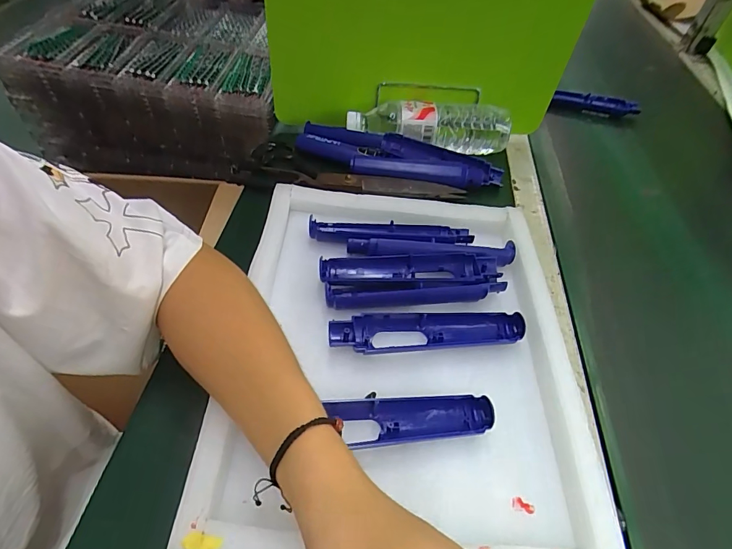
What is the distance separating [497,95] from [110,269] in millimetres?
549

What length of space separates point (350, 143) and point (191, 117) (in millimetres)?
468

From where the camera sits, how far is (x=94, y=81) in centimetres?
85.2

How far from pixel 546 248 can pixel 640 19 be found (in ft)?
3.298

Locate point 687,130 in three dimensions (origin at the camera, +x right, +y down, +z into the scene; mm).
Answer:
(551, -247, 713)

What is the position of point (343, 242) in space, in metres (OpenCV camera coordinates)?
(-0.024, -0.034, 0.440)

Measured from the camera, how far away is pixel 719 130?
2.321 feet

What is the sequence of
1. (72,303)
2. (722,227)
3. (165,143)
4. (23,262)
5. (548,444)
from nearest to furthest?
(23,262), (72,303), (548,444), (722,227), (165,143)

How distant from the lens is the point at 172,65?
0.941 metres

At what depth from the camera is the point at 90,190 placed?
11.70 inches

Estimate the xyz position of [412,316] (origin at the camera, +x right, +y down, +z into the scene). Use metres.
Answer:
(0.042, 0.038, 0.379)

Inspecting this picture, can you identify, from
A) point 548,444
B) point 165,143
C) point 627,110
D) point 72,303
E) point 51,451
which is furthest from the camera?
point 165,143

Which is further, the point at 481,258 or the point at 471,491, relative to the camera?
the point at 481,258

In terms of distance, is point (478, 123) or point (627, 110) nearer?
point (478, 123)

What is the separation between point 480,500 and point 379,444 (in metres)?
0.083

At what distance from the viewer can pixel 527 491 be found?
31.0cm

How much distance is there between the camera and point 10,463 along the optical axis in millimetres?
325

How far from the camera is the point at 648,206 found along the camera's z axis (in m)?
0.619

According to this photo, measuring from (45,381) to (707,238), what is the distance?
2.575ft

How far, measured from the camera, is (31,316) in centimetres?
26.1

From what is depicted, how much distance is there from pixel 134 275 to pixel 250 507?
18.2 cm

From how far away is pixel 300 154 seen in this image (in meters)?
0.567

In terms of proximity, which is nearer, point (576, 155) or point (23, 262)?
point (23, 262)
